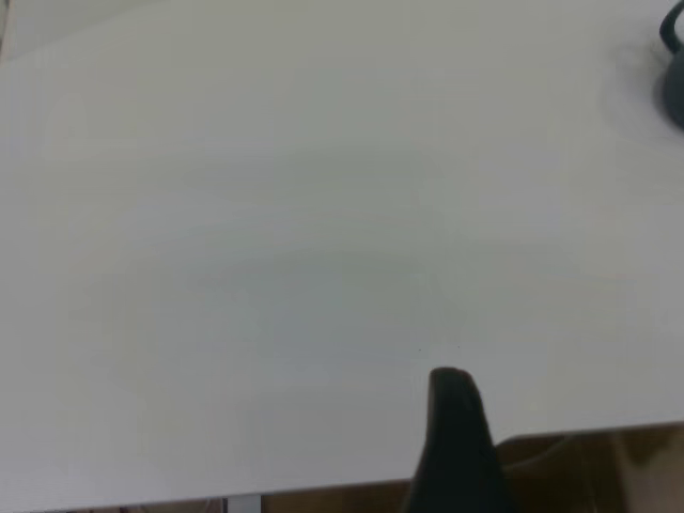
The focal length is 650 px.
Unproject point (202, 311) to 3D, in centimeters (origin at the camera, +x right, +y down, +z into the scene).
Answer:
(-11.6, 3.7, 51.9)

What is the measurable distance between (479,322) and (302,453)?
16.7cm

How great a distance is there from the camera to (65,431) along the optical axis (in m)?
0.485

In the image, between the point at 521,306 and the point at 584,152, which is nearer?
the point at 521,306

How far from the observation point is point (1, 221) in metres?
0.554

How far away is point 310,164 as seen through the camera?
1.864 ft

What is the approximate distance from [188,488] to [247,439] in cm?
5.2

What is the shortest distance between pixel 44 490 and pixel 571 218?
0.451 metres

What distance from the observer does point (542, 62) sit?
23.69 inches

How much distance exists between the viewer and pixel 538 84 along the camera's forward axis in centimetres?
59.2

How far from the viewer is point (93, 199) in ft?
1.838

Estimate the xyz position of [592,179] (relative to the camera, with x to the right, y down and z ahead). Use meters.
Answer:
(0.205, -0.072, 0.555)

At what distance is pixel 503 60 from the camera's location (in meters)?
0.604

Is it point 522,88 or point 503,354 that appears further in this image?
point 522,88

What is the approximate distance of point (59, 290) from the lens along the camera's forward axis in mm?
529

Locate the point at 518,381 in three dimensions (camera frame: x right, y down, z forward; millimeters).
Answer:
(127, 87, 491)

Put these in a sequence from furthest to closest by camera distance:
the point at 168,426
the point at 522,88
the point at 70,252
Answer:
the point at 522,88 → the point at 70,252 → the point at 168,426

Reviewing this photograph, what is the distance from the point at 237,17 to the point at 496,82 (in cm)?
25.3

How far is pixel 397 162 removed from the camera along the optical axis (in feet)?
1.858

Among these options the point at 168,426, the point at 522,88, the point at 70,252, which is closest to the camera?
the point at 168,426

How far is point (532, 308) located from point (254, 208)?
241 millimetres

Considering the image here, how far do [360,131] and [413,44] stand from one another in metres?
0.107

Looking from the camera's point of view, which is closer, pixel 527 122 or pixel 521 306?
pixel 521 306
